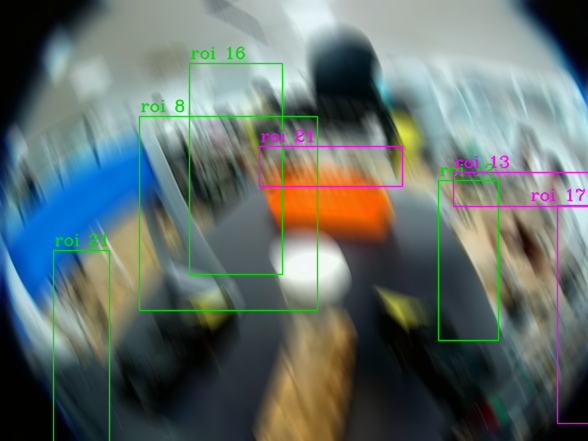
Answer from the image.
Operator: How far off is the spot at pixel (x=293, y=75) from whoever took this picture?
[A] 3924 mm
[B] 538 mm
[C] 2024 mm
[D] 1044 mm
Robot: A
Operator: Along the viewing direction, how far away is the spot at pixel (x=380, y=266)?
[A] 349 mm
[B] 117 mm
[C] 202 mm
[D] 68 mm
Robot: A
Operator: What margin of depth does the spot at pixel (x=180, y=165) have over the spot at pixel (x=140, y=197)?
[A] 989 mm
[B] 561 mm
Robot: A
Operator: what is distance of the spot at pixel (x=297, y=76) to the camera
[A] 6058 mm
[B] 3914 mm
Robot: B
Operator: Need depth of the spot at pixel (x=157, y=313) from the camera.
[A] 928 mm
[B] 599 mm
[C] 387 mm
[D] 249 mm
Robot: D
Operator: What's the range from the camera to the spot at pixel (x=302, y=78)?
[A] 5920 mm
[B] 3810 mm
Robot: B
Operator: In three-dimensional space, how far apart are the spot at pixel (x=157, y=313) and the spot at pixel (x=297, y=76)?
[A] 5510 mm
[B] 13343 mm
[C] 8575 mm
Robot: A
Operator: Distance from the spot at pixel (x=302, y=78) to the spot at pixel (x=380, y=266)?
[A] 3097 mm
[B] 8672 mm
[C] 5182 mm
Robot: C
